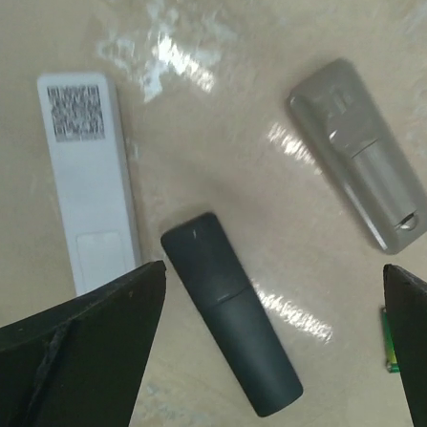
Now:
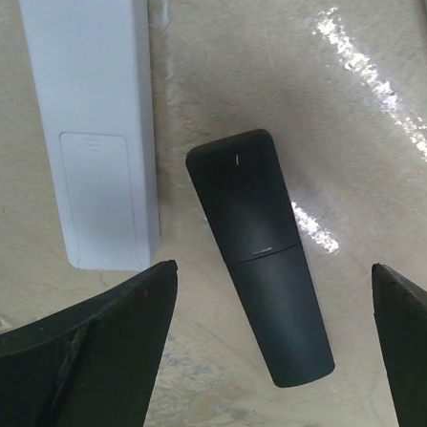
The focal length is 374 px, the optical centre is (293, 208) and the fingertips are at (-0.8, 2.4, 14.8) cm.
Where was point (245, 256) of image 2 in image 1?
[213, 302]
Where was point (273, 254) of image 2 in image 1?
[233, 298]
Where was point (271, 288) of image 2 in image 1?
[237, 324]
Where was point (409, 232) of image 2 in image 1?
[330, 265]
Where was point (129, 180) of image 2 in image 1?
[124, 261]
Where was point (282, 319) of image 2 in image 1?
[251, 351]
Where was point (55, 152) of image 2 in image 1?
[73, 251]
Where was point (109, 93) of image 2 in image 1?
[106, 204]
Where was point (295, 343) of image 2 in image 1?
[266, 371]
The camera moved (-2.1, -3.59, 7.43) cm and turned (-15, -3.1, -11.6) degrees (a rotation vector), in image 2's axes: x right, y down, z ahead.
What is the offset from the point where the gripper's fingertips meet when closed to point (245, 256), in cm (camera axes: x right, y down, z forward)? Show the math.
Same point in image 1: (213, 302)
Lens distortion: small
Corrected for the turn = (213, 302) rotated by (15, 3.1, 11.6) degrees = (229, 187)
Disparity in y = 187 - 256 = -69 px
Pixels from centre = 187 - 208 = -21 px
Depth = (focal length · move down - pixels from centre · move ahead) / disparity = (374 · (-3.59) - (-21) · 7.43) / (-69) = (-1342.66 - (-156.03)) / (-69) = -1186.63 / (-69) = 17.2 cm
Right of the camera = (x - centre x) · depth / focal length = (245 - 293) · 17.2 / 374 = -2.2 cm
Down from the camera = (y - centre y) · depth / focal length = (256 - 208) · 17.2 / 374 = 2.2 cm
Offset = (right, down, depth) - fingertips = (-2.2, 2.2, 17.2) - (-0.8, 2.4, 14.8) = (-1.4, -0.2, 2.4) cm
Between the fingers? no
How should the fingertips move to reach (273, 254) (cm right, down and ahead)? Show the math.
Same point in image 1: (233, 298)
Lens distortion: small
Corrected for the turn = (233, 298) rotated by (15, 3.1, 11.6) degrees = (248, 187)
Disparity in y = 187 - 254 = -67 px
Pixels from centre = 187 - 208 = -21 px
Depth = (focal length · move down - pixels from centre · move ahead) / disparity = (374 · (-3.59) - (-21) · 7.43) / (-67) = (-1342.66 - (-156.03)) / (-67) = -1186.63 / (-67) = 17.7 cm
Right of the camera = (x - centre x) · depth / focal length = (273 - 293) · 17.7 / 374 = -0.9 cm
Down from the camera = (y - centre y) · depth / focal length = (254 - 208) · 17.7 / 374 = 2.2 cm
Offset = (right, down, depth) - fingertips = (-0.9, 2.2, 17.7) - (-0.8, 2.4, 14.8) = (-0.1, -0.2, 2.9) cm
Between the fingers? no
